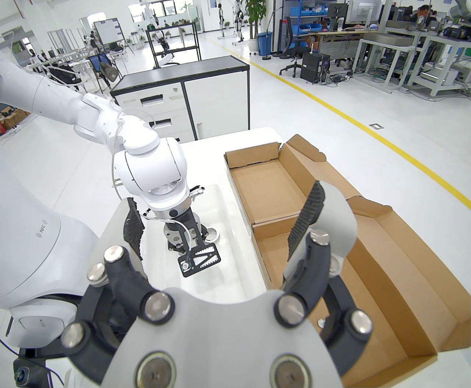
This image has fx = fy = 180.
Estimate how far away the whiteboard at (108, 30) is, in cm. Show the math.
Actual span ≈ 57.7 cm
Edge pixels: (105, 19), (112, 42)
Span in the image = sqrt((112 - 105)^2 + (42 - 19)^2) = 24 px
Depth = focal length * actual span / span in the image = 180 * 57.7 / 24 = 432.8 cm
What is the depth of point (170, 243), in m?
0.37
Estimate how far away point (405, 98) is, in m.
2.44
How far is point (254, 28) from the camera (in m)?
4.86
